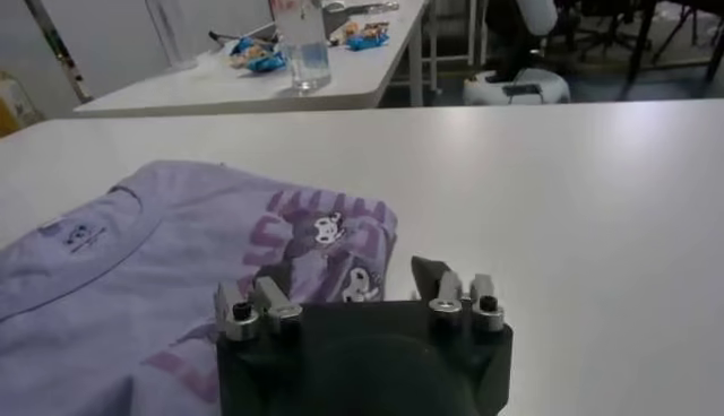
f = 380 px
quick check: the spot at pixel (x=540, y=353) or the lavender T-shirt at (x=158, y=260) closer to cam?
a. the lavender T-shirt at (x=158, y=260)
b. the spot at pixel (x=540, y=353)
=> b
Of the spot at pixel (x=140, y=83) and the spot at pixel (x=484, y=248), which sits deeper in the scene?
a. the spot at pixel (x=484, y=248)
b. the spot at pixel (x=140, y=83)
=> b
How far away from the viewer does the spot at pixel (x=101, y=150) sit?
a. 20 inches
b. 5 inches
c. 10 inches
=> a
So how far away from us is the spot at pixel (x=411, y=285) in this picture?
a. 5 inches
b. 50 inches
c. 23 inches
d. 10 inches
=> d
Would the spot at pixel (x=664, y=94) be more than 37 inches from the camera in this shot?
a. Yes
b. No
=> a
